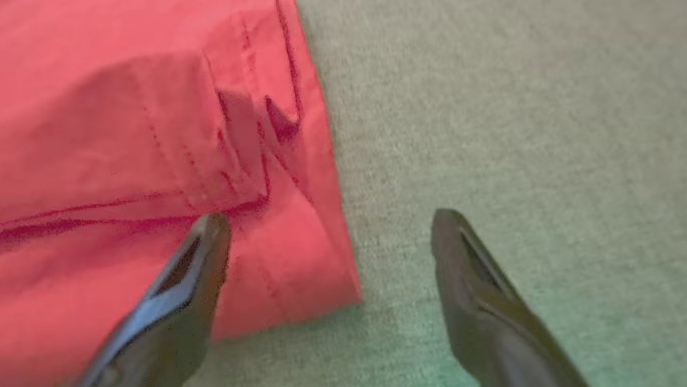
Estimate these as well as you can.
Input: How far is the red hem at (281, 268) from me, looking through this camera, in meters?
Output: Approx. 0.112 meters
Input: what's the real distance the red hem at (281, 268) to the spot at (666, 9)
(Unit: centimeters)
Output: Approx. 17.5 centimeters
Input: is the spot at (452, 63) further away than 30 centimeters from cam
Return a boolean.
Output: False
